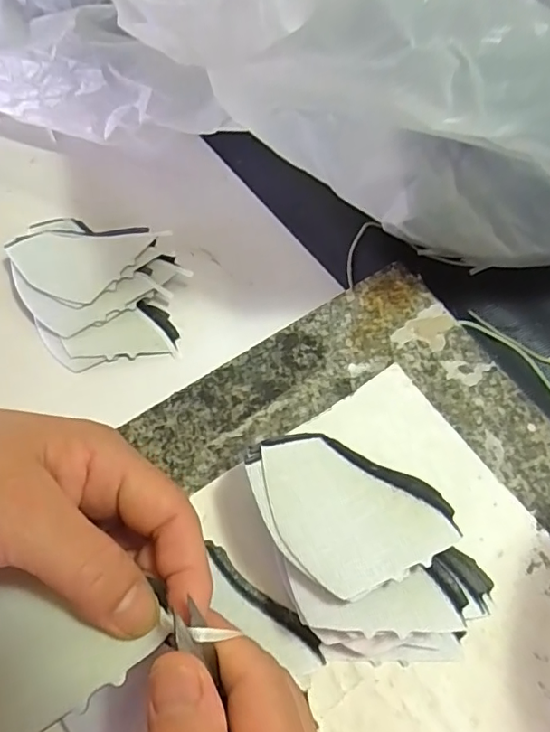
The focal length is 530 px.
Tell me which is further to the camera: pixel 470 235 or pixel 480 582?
pixel 470 235

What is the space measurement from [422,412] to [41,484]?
202 mm

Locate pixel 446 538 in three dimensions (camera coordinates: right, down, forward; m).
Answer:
(0.073, 0.073, 0.224)

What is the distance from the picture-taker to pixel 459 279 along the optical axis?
367mm

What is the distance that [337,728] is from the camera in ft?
0.772

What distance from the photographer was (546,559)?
267 mm

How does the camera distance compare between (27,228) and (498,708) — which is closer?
(498,708)

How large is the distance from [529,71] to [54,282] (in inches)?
11.05

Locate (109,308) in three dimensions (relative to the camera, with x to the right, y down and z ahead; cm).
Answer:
(-10.6, -3.7, 33.7)

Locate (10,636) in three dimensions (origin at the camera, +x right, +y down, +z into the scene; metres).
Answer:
(-0.095, 0.098, 0.189)

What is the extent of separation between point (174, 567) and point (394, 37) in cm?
20.3

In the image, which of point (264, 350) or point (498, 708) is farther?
point (264, 350)

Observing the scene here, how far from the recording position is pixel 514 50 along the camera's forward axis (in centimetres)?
21.3

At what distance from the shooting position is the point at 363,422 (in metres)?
0.290

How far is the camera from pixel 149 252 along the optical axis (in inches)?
13.71

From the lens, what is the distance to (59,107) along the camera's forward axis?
0.372m

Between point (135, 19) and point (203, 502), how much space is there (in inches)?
9.04

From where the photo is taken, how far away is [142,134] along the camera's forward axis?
0.373 m

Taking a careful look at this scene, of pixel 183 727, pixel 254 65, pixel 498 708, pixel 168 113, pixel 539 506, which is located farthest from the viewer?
pixel 168 113

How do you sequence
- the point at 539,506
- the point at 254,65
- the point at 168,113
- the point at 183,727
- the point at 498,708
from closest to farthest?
the point at 183,727 < the point at 254,65 < the point at 498,708 < the point at 539,506 < the point at 168,113

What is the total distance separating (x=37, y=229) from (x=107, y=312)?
88mm

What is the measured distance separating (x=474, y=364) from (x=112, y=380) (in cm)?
22.4

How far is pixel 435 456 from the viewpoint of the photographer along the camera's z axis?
284mm
